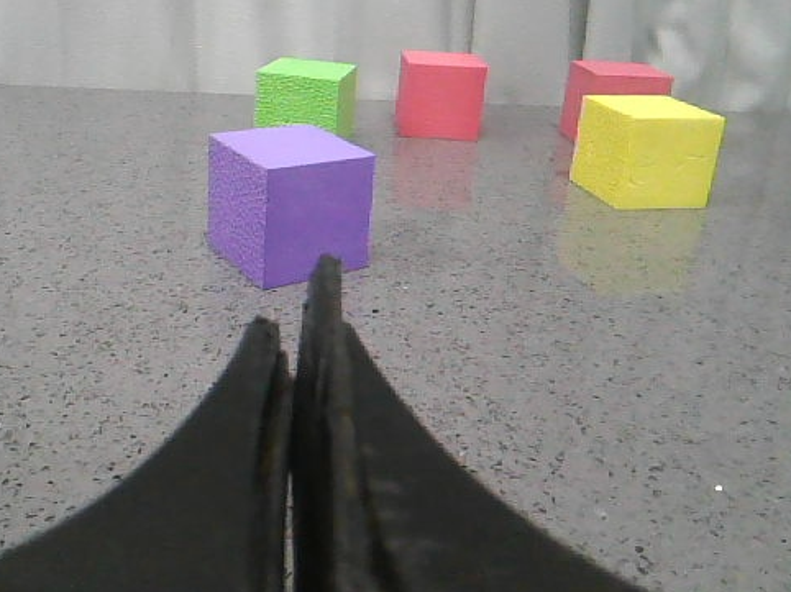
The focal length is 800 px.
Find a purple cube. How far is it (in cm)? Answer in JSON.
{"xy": [291, 187], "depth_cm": 36.0}
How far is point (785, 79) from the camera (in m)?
0.80
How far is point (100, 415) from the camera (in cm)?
27.5
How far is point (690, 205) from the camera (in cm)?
51.1
